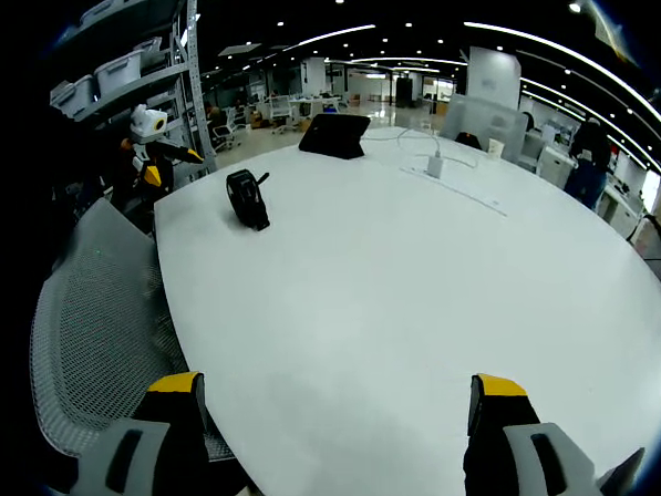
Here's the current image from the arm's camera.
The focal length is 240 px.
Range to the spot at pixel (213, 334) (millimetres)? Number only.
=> 228
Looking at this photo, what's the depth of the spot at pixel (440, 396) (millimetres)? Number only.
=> 162
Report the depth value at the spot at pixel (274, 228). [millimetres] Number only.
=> 373
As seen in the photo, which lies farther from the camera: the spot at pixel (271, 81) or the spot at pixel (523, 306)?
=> spot at pixel (271, 81)
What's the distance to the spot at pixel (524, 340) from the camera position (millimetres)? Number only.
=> 183
